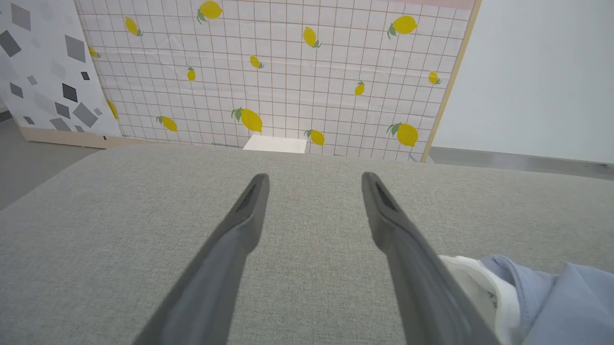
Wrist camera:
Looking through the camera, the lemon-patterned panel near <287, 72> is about 29.3 in away.
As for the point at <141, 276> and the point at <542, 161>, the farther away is the point at <542, 161>.
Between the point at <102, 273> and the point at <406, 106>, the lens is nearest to the point at <102, 273>.
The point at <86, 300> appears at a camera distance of 6.9 in.
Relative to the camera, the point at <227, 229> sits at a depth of 3.1 in.
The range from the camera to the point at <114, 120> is 35.1 in.
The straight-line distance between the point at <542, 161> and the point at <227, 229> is 56.1 in.
